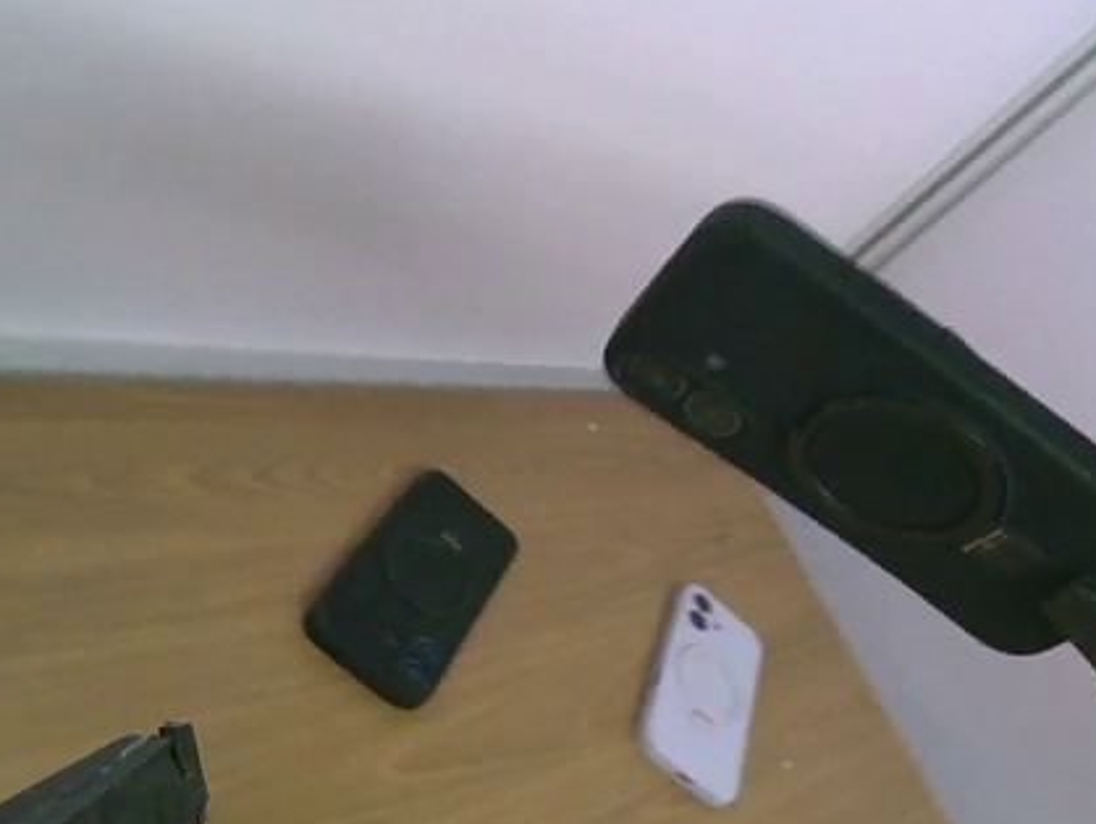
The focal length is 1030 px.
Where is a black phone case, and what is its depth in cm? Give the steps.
Position in the image: (394, 615)
Edges: (360, 546), (470, 628)
Apparent span = sqrt((470 - 360)**2 + (628 - 546)**2) = 137 px
Physical span ~ 7.4 cm
Depth = focal length * physical span / apparent span = 1030 * 7.4 / 137 = 55.6 cm
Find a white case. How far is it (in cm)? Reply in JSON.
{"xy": [698, 715], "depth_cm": 65.1}
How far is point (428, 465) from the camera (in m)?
0.63
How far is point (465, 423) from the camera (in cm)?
68.0
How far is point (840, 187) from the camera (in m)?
0.79
